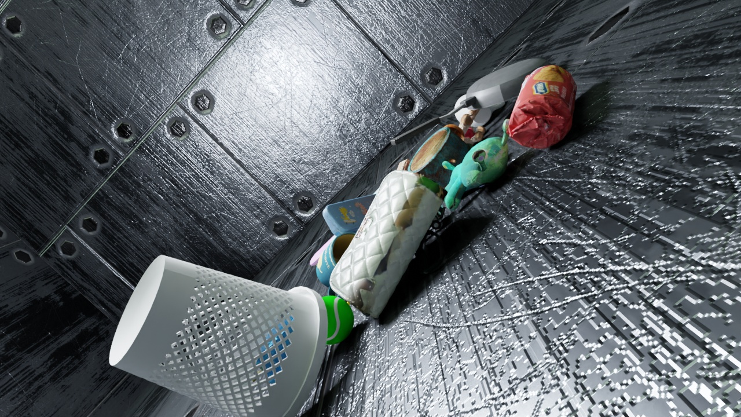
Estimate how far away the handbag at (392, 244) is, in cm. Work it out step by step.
Opposite edges: (423, 176), (351, 305)
Real size ≈ 20.1 cm
Size in the image = √((423 - 351)² + (305 - 176)²) = 148 px
Focal length ≈ 530 px
Depth = focal length × real size / size in the image = 530 × 20.1 / 148 = 72.0 cm
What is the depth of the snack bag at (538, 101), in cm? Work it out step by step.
Opposite edges: (542, 66), (542, 149)
Real size ≈ 11.1 cm
Size in the image = 149 - 66 = 83 px
Depth = focal length × real size / size in the image = 530 × 11.1 / 83 = 70.9 cm
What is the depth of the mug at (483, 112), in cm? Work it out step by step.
Opposite edges: (457, 99), (501, 107)
Real size ≈ 10.0 cm
Size in the image = √((501 - 457)² + (107 - 99)²) = 45 px
Depth = focal length × real size / size in the image = 530 × 10.0 / 45 = 117.8 cm
